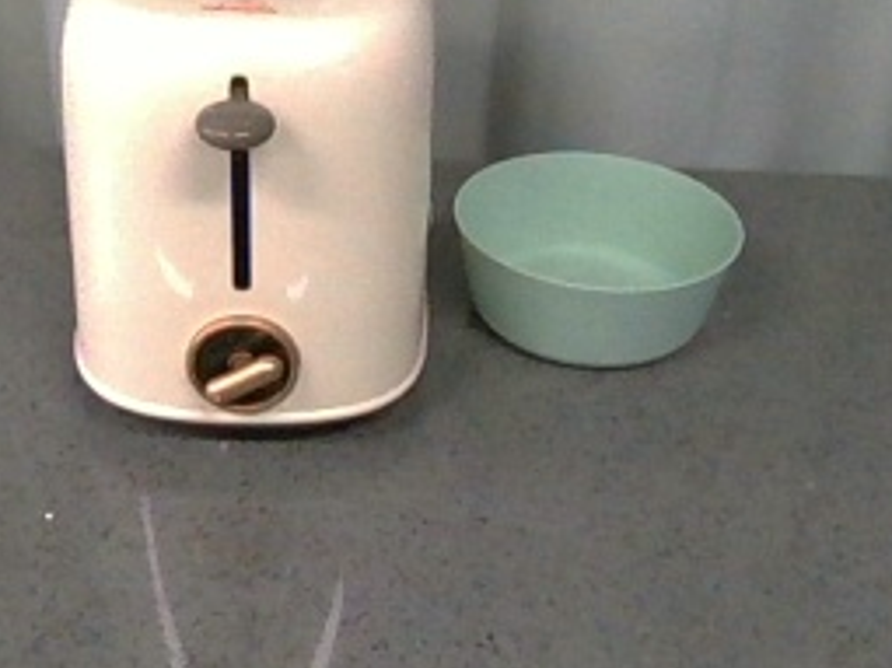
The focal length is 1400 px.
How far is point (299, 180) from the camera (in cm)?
45.6
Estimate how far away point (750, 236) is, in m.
0.683
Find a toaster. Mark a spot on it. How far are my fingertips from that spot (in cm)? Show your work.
Where the fingertips would meet: pixel (435, 618), depth ≈ 10.2 cm
Toaster: pixel (250, 113), depth ≈ 43.3 cm
Forward = object depth − fingertip depth = 43.3 − 10.2 = 33.1 cm
Right of the fingertips ≈ -2.8 cm
Down from the fingertips ≈ -8.6 cm
Straight-line distance = √(forward² + right² + down²) = √(33.1² + (-2.8)² + (-8.6)²) = 34.3 cm
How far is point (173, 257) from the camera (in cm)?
47.5
